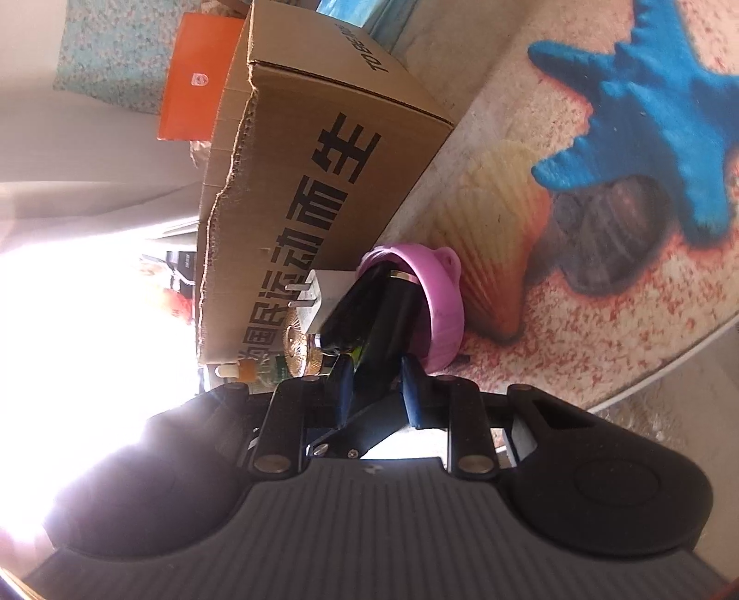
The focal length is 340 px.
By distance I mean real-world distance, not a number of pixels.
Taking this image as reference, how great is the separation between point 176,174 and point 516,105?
153.6cm

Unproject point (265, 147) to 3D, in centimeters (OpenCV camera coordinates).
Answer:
(-5.1, -6.3, 14.7)

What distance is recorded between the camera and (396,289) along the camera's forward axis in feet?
0.512

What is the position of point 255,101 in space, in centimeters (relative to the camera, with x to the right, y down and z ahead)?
(-5.0, -7.6, 12.5)

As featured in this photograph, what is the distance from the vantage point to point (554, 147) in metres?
0.123

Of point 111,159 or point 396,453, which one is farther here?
point 111,159

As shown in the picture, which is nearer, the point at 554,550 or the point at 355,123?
the point at 554,550

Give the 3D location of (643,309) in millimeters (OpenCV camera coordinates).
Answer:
(92, 10, 92)

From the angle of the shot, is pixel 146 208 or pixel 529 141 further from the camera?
pixel 146 208

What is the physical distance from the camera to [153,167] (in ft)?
4.084

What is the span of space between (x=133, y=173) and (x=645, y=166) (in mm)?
1637

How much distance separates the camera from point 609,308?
104 mm

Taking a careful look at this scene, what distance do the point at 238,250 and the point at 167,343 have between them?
95.56 inches

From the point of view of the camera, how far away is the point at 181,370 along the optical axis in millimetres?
2123

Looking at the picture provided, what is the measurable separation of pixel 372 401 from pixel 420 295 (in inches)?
2.08

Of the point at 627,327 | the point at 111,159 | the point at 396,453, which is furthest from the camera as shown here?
the point at 111,159

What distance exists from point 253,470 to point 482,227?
0.142 metres

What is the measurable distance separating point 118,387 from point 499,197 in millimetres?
2587

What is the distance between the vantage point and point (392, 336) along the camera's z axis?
146mm

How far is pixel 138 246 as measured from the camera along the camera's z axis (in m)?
1.311

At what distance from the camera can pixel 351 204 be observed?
0.201m

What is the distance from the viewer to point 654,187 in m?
0.087

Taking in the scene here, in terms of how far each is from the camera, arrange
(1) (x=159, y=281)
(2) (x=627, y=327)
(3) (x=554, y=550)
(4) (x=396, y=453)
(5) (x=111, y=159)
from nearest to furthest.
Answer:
(3) (x=554, y=550) < (2) (x=627, y=327) < (4) (x=396, y=453) < (5) (x=111, y=159) < (1) (x=159, y=281)
